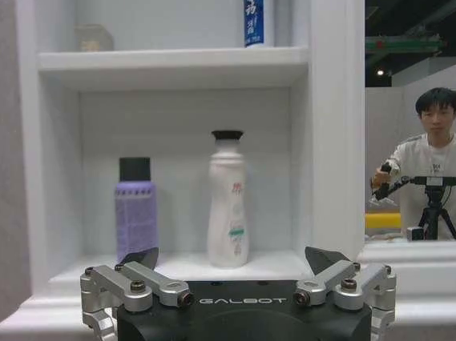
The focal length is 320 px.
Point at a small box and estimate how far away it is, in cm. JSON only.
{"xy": [95, 38], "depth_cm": 33.3}
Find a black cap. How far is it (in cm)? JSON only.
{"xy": [135, 170], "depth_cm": 32.3}
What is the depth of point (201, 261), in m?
0.351
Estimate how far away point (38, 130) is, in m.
0.291
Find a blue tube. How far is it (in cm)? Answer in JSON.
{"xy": [254, 15], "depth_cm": 34.5}
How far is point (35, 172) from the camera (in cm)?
29.0
